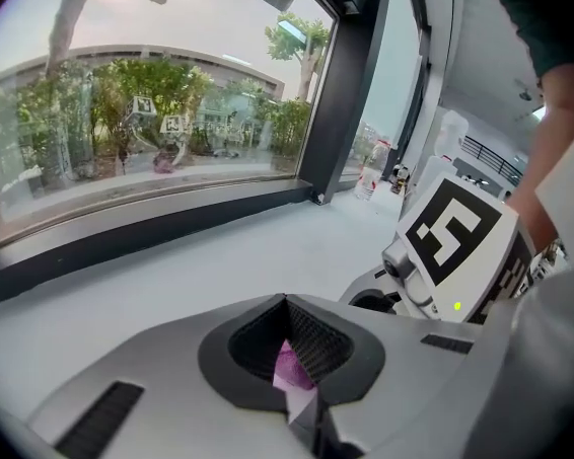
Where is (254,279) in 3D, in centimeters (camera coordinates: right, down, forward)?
(-4.8, 7.3, 21.7)

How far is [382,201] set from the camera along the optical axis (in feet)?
2.534

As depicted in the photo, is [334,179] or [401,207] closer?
[334,179]

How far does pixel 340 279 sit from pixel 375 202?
0.623m

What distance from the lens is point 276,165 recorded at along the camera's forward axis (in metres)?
0.432

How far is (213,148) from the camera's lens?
276 mm

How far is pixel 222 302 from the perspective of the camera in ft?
0.578

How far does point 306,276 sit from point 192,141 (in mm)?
325

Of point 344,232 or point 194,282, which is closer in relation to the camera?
point 194,282

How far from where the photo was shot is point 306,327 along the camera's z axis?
3.22 inches

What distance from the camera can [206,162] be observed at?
28.3 centimetres

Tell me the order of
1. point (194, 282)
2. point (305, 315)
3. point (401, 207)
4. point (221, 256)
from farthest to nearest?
point (401, 207), point (221, 256), point (194, 282), point (305, 315)

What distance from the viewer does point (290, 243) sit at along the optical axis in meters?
0.302

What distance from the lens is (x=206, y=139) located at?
0.836 feet

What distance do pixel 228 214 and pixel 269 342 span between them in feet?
0.823

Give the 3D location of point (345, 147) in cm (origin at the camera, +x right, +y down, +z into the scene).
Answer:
(16.8, -23.3, 38.9)

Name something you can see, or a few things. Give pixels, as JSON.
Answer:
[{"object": "dark upright frame post", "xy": [348, 74]}]

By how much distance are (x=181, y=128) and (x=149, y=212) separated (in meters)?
0.160
